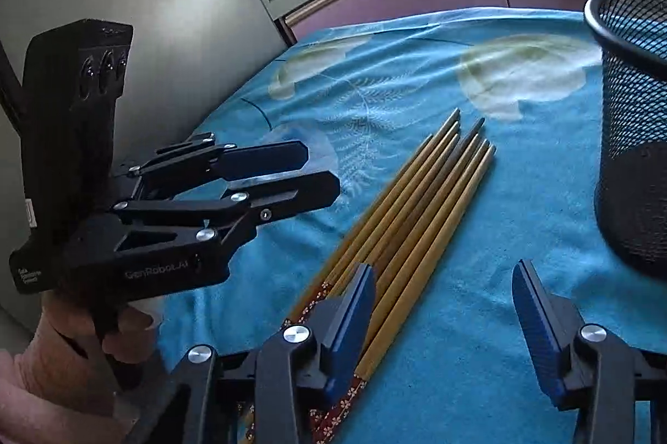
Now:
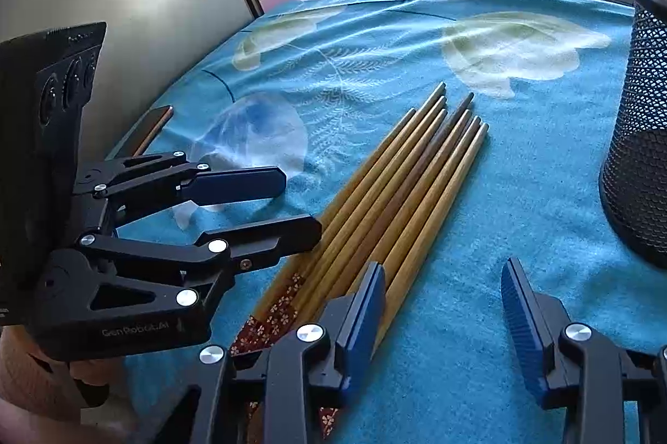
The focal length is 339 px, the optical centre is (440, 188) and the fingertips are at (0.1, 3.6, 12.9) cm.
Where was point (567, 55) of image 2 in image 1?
[574, 74]
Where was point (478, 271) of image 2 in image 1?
[479, 279]
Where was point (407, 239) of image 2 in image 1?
[419, 252]
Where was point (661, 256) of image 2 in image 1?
[647, 264]
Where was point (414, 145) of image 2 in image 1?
[429, 168]
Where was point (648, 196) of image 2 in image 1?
[630, 210]
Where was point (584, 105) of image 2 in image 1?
[586, 123]
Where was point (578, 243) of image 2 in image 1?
[571, 253]
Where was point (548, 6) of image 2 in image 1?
[559, 26]
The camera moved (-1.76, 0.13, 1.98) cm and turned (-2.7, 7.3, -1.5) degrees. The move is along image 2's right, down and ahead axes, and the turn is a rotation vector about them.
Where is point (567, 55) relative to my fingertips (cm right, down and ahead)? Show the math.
In image 1: (574, 74)
Lens distortion: large, but it mostly cancels out here
With the camera's turn undone = (574, 74) rotated by (2.7, -7.3, 1.5) degrees = (531, 64)
Parallax in x = 531 - 567 = -36 px
Pixels from centre = 531 - 440 = 91 px
Depth = (focal length * move right - pixels from centre * move ahead) / parallax = (339 * (-1.76) - 91 * 1.98) / (-36) = (-596.64 - 180.18) / (-36) = -776.82 / (-36) = 21.6 cm
Right of the camera ≈ 9.0 cm
Down from the camera ≈ -9.4 cm
From the fingertips = (right, down, depth) - fingertips = (9.0, -9.4, 21.6) - (0.1, 3.6, 12.9) = (8.9, -13.0, 8.7) cm
Between the fingers? no
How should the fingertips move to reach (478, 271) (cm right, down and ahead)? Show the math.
In image 1: (479, 279)
Lens distortion: small
With the camera's turn undone = (479, 279) rotated by (2.7, -7.3, 1.5) degrees = (433, 262)
Parallax in x = 433 - 478 = -45 px
Pixels from centre = 433 - 440 = -7 px
Depth = (focal length * move right - pixels from centre * move ahead) / parallax = (339 * (-1.76) - (-7) * 1.98) / (-45) = (-596.64 - (-13.86)) / (-45) = -582.78 / (-45) = 13.0 cm
Right of the camera = (x - centre x) * depth / focal length = (478 - 440) * 13.0 / 339 = 1.5 cm
Down from the camera = (y - centre y) * depth / focal length = (271 - 188) * 13.0 / 339 = 3.2 cm
From the fingertips = (right, down, depth) - fingertips = (1.5, 3.2, 13.0) - (0.1, 3.6, 12.9) = (1.4, -0.4, 0.1) cm
Between the fingers? yes
